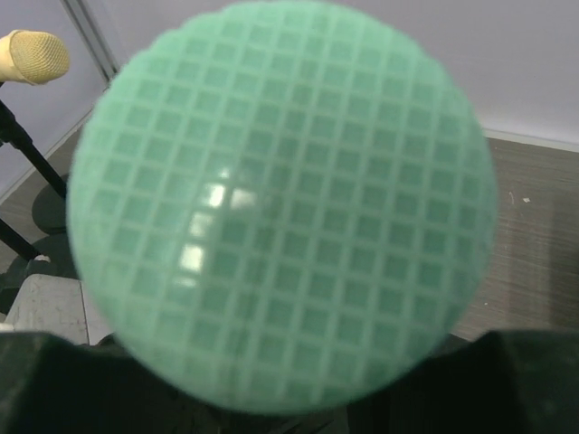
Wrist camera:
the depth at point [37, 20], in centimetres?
Depth: 65.2 centimetres.
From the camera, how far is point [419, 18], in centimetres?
It's roughly 50.7 centimetres from the lens.
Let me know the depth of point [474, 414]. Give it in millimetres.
38 millimetres from the camera.
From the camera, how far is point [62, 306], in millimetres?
I'd estimate 108 millimetres.
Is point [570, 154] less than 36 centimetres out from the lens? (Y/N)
N
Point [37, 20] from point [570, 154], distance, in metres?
That's roughly 0.831 metres.
